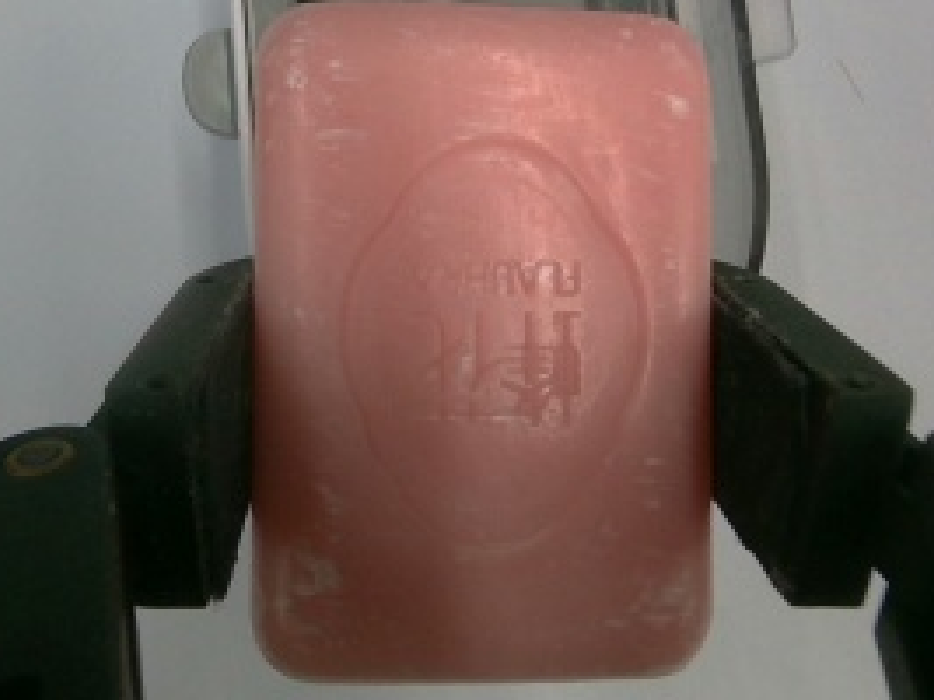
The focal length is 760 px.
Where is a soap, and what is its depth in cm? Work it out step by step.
Pixel: (480, 134)
Endpoints: (257, 341), (708, 341)
Size in the image = 708 - 257 = 451 px
Actual size ≈ 5.1 cm
Distance = focal length · actual size / size in the image = 760 · 5.1 / 451 = 8.6 cm
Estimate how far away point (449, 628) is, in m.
0.083
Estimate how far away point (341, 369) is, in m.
0.083
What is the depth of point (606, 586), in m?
0.084
